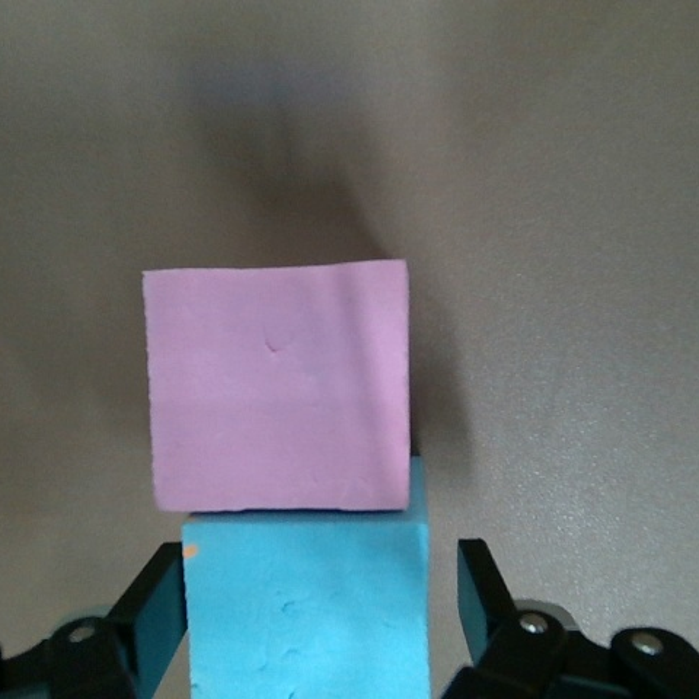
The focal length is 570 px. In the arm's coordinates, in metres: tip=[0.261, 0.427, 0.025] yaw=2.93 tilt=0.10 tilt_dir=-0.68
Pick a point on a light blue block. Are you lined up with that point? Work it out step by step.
Light blue block: at (309, 613)
Where the gripper would land: (324, 557)
Gap right in the image: about 0.000 m
Gap up in the image: about 0.000 m
Image right, in the arm's axes = (cos(yaw), sin(yaw)) = (cos(2.93), sin(2.93)) = (-0.978, 0.210)
Image up, in the arm's axes = (-sin(yaw), cos(yaw)) = (-0.210, -0.978)
Move = gap right * image right + gap up * image up = 0.000 * (-0.978, 0.210) + 0.000 * (-0.210, -0.978) = (0.000, 0.000) m
Target = tip + move = (0.261, 0.427) + (0.000, 0.000) = (0.261, 0.427) m
Distance to move = sqrt(0.000^2 + 0.000^2) = 0.000 m
Lined up (within 0.02 m)? 0.000 < 0.02, so yes
